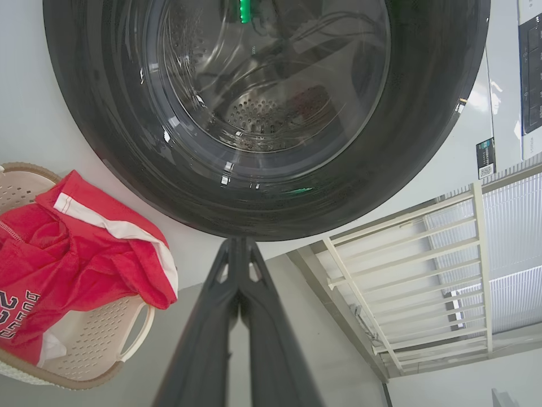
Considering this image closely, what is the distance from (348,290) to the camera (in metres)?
2.115

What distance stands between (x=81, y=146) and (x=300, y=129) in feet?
1.112

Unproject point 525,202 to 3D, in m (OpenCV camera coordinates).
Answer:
(1.484, -0.005, 1.650)

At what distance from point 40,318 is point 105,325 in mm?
114

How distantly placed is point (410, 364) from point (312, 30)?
3217mm

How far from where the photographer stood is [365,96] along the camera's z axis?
37.7cm

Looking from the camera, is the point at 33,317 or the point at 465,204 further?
the point at 465,204

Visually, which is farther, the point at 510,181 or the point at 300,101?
the point at 510,181

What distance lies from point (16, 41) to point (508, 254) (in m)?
2.535

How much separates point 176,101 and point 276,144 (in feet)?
0.541

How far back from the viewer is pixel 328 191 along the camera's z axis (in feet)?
1.392

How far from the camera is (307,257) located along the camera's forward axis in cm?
179.1

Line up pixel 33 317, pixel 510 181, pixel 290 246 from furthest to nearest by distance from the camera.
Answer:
pixel 510 181
pixel 290 246
pixel 33 317

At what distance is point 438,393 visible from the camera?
8.061 ft

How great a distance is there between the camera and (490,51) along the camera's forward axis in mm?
342

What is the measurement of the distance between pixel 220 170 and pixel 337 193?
0.186 meters

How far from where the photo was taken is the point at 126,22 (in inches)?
12.16

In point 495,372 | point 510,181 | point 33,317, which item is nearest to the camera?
point 33,317

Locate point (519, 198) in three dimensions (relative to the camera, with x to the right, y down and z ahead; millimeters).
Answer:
(1432, -30, 1634)

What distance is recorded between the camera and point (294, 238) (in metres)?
0.462

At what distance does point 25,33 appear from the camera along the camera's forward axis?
12.23 inches

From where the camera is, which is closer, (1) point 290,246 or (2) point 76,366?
(2) point 76,366

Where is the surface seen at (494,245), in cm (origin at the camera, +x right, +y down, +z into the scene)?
(146.3, 27.3, 184.2)
